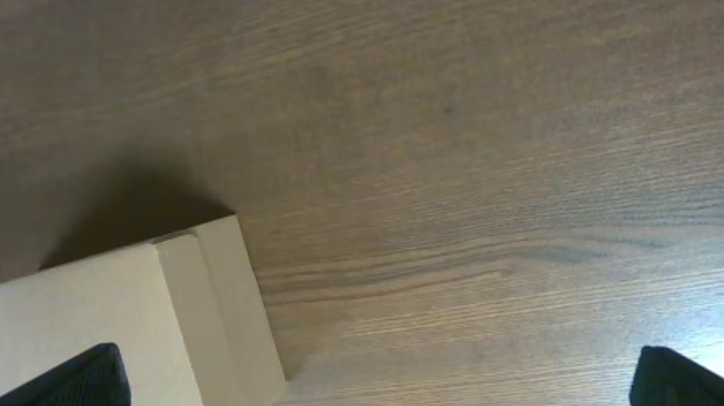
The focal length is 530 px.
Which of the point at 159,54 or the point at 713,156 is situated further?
the point at 159,54

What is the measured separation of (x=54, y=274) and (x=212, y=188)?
119 mm

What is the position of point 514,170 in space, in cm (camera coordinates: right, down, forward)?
(10.0, -2.1, 34.1)

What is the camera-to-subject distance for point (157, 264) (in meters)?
0.295

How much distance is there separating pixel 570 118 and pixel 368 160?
0.447 ft

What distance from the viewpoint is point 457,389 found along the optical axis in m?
0.369

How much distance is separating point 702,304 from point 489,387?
146mm

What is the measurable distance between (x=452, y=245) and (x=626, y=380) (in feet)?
0.467

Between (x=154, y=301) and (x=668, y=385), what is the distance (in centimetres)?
27.1

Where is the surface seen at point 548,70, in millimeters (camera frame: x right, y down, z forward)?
(119, -85, 328)

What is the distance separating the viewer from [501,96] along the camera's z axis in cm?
33.7

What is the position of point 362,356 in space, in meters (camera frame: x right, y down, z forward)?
(0.000, 0.110, 0.383)

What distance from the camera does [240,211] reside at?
0.393 m

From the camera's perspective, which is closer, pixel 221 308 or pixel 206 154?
pixel 221 308

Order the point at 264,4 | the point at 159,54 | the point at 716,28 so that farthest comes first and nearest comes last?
1. the point at 159,54
2. the point at 264,4
3. the point at 716,28

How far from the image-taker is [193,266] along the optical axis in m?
0.324

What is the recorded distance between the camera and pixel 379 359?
381 millimetres

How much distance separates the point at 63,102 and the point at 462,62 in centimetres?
31.3

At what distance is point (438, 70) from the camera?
34.5 cm

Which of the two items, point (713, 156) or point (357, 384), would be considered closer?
point (713, 156)

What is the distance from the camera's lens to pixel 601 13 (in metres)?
0.316

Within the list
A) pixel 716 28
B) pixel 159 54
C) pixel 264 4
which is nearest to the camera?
pixel 716 28

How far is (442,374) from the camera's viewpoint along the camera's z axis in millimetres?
370
